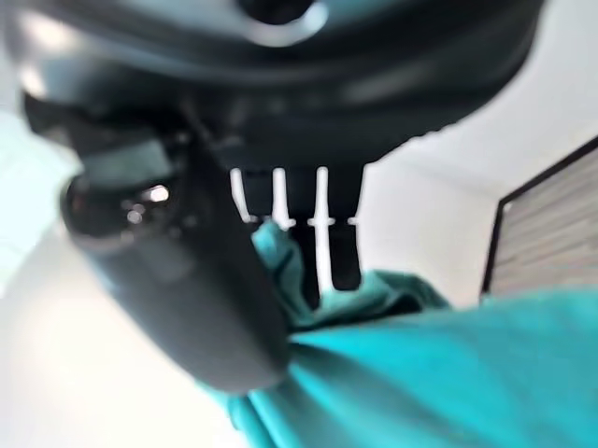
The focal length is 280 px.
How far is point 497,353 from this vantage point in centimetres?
11.5

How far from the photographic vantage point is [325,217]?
5.60 inches

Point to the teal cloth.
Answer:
[439,374]

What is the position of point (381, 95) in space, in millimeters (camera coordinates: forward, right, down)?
(52, 15, -25)

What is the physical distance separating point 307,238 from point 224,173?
0.076 m

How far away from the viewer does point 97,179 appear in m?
0.053

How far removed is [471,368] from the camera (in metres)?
0.112

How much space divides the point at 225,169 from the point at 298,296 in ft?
0.209

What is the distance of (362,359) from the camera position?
10.7 cm

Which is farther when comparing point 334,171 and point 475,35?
point 334,171

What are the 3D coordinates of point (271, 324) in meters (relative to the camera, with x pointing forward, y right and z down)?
(0.081, -0.008, 0.026)

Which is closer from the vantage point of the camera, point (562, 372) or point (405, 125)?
point (405, 125)

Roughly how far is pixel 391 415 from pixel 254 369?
6.1 centimetres

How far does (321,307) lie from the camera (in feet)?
0.397

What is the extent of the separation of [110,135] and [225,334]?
0.052 meters

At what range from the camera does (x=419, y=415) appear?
109 mm

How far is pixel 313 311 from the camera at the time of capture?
0.118 m
